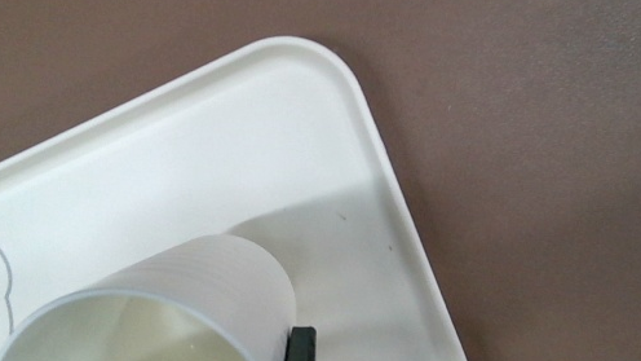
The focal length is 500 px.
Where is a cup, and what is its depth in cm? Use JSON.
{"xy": [197, 315], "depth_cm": 11.4}
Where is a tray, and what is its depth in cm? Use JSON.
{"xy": [260, 149], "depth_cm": 20.9}
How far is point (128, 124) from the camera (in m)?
0.220
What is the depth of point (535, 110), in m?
0.189
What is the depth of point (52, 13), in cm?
22.9
